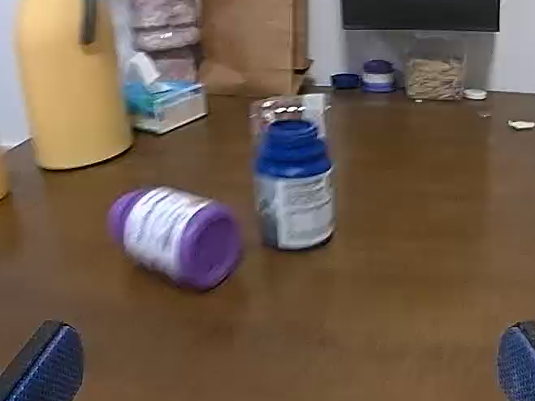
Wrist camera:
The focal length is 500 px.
[request] After rotating the image 180 degrees, does the upright blue bottle located at <295, 186> appear to the left of the purple bottle located at <175, 237>?
[reply] Yes
[request] Tracing a straight line with your finger from the purple bottle located at <175, 237> toward the upright blue bottle located at <295, 186>, do you move left or right?
[reply] Right
